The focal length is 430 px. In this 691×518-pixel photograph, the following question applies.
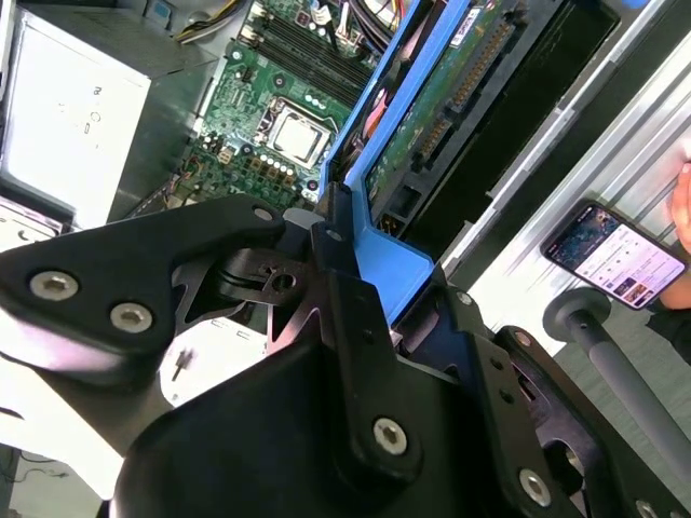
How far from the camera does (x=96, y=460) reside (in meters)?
0.064

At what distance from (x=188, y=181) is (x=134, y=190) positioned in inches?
4.10

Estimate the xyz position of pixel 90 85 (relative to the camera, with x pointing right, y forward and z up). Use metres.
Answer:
(-0.162, 0.269, 0.109)

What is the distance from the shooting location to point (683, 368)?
5.463ft

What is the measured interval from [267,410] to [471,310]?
0.074 metres

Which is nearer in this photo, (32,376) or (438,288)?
(32,376)

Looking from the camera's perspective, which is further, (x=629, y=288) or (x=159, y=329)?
(x=629, y=288)

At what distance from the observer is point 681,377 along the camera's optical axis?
66.31 inches

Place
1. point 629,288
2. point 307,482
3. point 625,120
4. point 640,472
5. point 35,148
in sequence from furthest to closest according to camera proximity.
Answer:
point 629,288
point 625,120
point 35,148
point 640,472
point 307,482

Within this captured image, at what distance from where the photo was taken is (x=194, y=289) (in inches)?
3.77

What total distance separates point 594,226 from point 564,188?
0.177 feet

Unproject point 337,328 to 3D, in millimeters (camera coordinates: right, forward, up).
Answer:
(-1, 81, -14)

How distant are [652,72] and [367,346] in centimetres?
26.6

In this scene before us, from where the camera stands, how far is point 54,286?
65 mm

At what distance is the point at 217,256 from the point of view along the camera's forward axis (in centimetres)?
9.4

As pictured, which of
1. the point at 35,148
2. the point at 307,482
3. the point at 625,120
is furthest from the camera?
the point at 625,120

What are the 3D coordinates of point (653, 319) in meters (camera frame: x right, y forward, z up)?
(0.473, 0.646, -0.097)

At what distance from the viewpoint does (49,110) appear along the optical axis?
0.909ft

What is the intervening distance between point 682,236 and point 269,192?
443 mm

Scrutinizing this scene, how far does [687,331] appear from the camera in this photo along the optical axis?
592 mm

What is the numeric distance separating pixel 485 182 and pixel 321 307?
0.072m

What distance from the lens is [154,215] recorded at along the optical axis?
90 mm

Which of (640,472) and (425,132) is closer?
(640,472)
